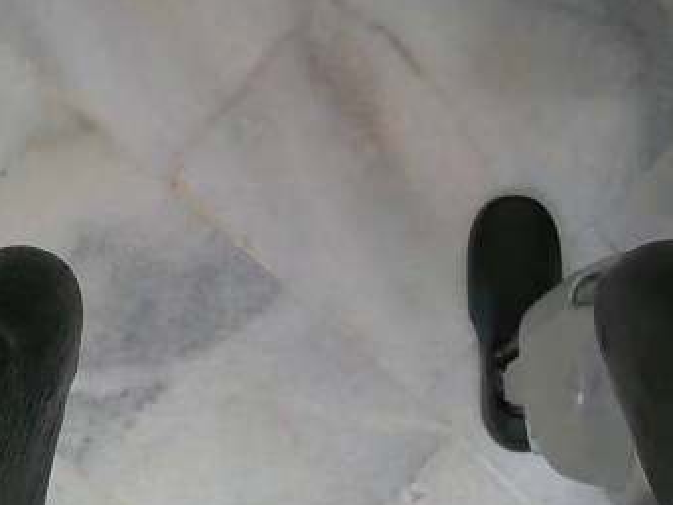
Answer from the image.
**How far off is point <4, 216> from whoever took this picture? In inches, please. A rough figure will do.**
~25 in

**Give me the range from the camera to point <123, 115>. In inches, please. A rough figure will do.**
~25 in

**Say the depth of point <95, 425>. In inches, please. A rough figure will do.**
~25 in

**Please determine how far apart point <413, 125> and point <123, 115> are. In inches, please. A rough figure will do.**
~9 in

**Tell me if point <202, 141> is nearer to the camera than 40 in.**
yes

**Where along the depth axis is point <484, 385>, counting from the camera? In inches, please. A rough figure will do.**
~24 in

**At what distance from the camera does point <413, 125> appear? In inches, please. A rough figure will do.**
~24 in

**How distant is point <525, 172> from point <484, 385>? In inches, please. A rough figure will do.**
~6 in

